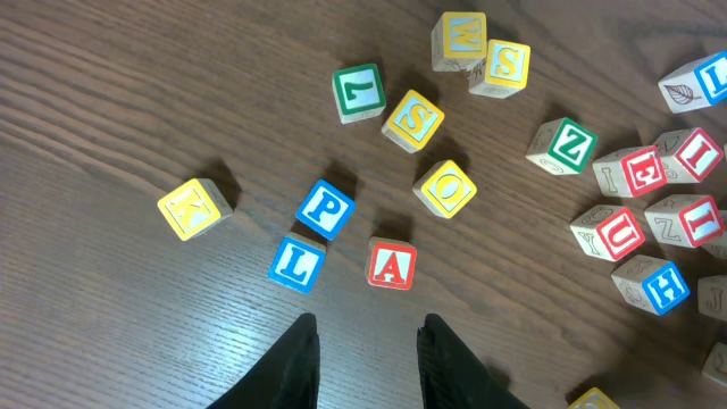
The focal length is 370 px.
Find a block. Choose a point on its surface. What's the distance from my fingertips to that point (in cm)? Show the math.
Where the fingertips would meet: at (362, 335), depth ≈ 9.5 cm
Block: at (195, 208), depth ≈ 23.4 cm
Ahead = object depth - fingertip depth = 23.4 - 9.5 = 13.9 cm
Right of the fingertips ≈ -10.8 cm
Down from the fingertips ≈ -3.1 cm
Distance = √(ahead² + right² + down²) = √(13.9² + (-10.8)² + (-3.1)²) = 17.9 cm
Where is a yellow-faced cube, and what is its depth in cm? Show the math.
Position in the image: (445, 189)
Opposite edges: (428, 172), (463, 207)
Size in pixels = √((463 - 428)² + (207 - 172)²) = 49 px
Real size ≈ 3.3 cm
Depth = focal length · real size / size in pixels = 370 · 3.3 / 49 = 24.9 cm
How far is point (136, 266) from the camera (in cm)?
26.2
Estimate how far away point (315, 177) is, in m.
0.27
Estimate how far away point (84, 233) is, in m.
0.26
